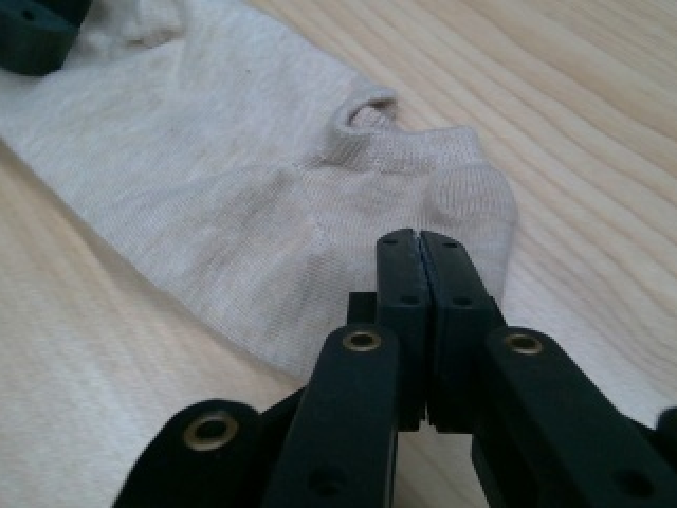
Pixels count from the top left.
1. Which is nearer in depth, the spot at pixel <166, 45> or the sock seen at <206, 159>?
the sock seen at <206, 159>
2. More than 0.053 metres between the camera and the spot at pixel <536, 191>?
yep
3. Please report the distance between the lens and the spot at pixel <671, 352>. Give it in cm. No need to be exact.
approximately 10 centimetres
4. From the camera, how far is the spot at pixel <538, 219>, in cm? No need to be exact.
approximately 12 centimetres
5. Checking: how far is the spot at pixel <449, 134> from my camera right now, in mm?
approximately 120 millimetres
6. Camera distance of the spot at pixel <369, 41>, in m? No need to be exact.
approximately 0.15 metres
